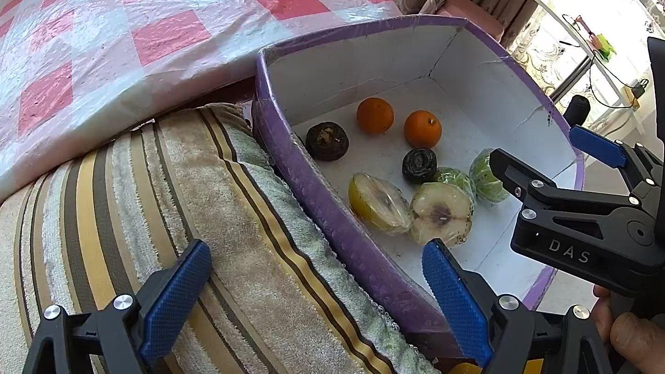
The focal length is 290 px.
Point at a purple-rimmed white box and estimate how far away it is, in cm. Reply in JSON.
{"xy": [443, 66], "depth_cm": 36.9}
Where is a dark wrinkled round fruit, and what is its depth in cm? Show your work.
Location: (327, 141)
Endpoints: (326, 121), (326, 160)
Size in the image = 160 - 121 = 39 px
True size ~ 3.8 cm
Distance = focal length * true size / size in the image = 290 * 3.8 / 39 = 28.3 cm
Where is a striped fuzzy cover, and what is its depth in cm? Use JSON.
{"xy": [283, 347], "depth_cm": 9.3}
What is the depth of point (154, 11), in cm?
19.4
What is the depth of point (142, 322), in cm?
6.1
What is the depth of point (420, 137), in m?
0.299
